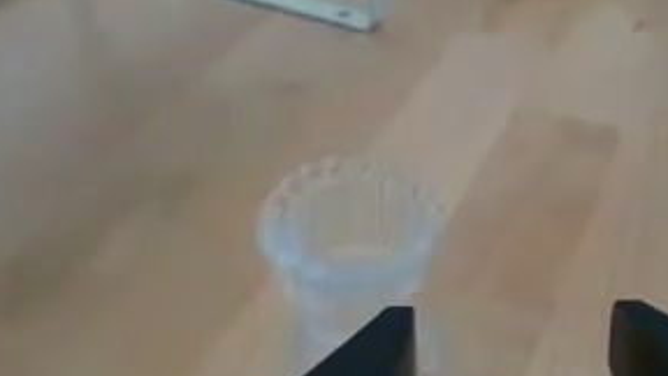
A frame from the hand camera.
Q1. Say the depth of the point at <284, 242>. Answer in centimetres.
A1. Maybe 15.9 cm.

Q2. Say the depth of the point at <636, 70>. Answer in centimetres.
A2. Maybe 34.6 cm.

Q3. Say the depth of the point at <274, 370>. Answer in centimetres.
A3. Maybe 23.8 cm.

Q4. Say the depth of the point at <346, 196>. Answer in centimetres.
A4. Maybe 16.9 cm.

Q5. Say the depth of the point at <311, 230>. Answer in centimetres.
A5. Maybe 16.5 cm.

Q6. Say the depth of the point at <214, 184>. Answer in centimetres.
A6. Maybe 30.5 cm.

